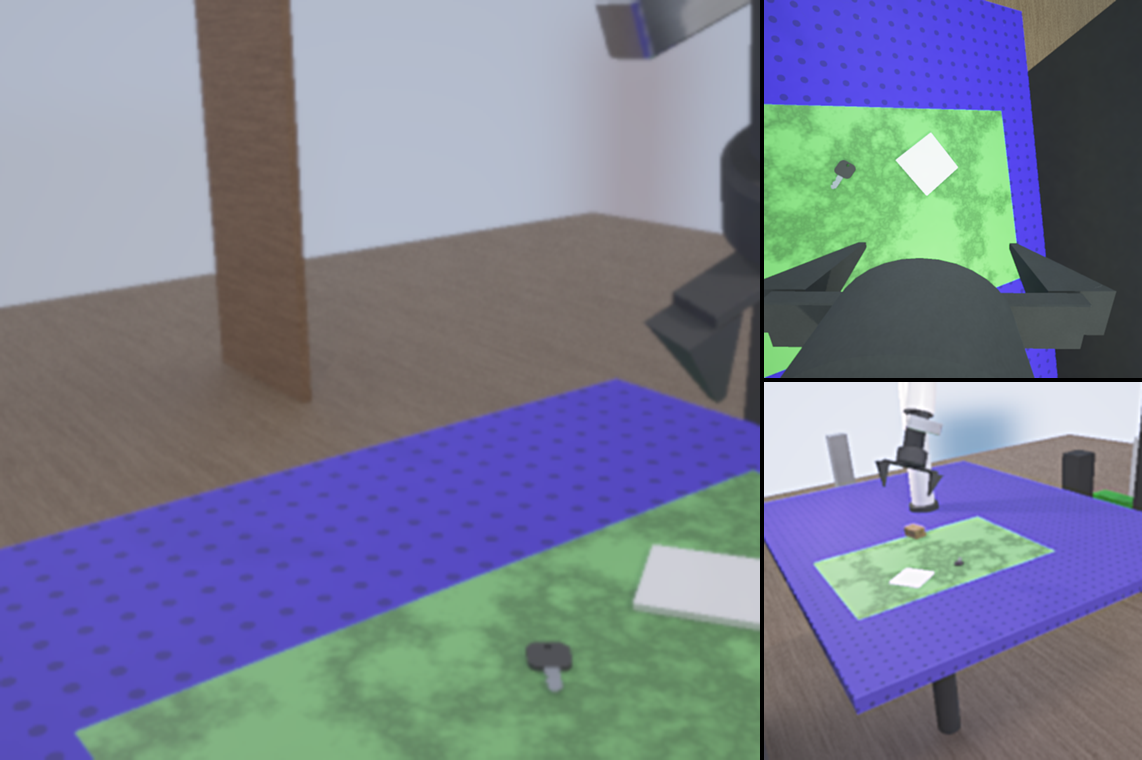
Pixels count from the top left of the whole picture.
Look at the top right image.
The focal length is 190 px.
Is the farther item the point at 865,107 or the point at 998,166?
the point at 998,166

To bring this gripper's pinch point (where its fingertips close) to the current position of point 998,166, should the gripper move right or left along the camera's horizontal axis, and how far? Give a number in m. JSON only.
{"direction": "right", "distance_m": 0.090}

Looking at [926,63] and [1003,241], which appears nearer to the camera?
[926,63]

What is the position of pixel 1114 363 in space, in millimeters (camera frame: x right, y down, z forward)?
(384, 414, 441)

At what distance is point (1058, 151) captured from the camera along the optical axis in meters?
0.511

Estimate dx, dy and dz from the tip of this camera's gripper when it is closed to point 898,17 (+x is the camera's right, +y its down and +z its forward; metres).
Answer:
(-0.068, -0.282, 0.145)

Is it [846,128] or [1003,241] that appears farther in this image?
[1003,241]

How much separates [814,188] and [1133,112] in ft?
1.809

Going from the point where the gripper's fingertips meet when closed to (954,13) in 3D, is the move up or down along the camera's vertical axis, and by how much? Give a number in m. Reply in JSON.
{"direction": "up", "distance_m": 0.316}

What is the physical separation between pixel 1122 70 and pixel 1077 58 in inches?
4.46

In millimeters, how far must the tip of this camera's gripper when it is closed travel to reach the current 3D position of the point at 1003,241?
237

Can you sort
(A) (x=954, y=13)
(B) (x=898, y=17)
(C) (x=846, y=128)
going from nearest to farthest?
(C) (x=846, y=128) < (B) (x=898, y=17) < (A) (x=954, y=13)

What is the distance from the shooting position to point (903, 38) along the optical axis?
268 mm

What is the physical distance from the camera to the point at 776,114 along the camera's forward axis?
0.701ft

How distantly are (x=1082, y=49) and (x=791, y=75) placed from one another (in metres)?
0.560

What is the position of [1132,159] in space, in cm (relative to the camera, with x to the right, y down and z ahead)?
(35.4, -5.8, 36.6)

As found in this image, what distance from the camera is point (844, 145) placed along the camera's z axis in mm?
238

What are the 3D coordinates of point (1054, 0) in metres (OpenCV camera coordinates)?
(0.857, -1.591, 1.566)

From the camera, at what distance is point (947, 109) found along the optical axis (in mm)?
291

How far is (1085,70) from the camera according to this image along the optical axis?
426 mm

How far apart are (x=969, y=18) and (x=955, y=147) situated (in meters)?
0.219

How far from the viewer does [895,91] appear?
263 mm

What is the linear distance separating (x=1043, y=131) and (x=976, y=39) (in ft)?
1.105

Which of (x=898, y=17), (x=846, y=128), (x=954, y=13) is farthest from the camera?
(x=954, y=13)

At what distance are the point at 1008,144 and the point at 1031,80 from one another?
372 millimetres

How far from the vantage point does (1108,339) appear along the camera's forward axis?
0.448m

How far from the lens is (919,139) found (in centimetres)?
27.4
